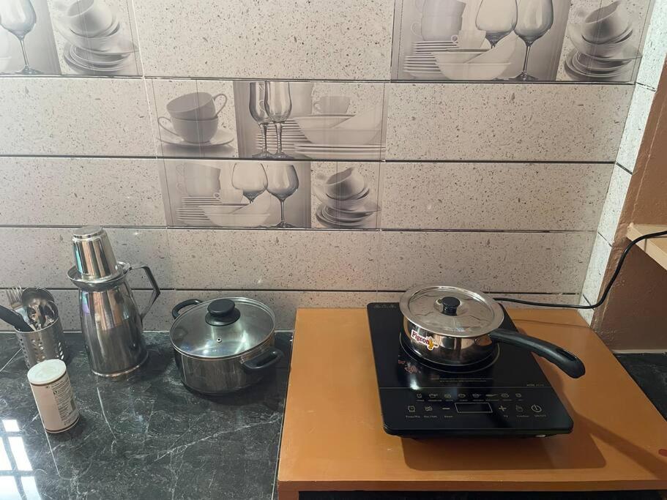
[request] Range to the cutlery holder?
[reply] Depth: 135 cm.
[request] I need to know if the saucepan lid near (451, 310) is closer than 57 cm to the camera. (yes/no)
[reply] no
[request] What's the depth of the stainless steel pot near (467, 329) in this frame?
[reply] Roughly 121 cm.
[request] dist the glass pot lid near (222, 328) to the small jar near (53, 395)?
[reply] It comes to 28 cm.
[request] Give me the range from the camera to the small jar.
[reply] Its depth is about 121 cm.
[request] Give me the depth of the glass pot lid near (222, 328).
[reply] It's roughly 131 cm from the lens.
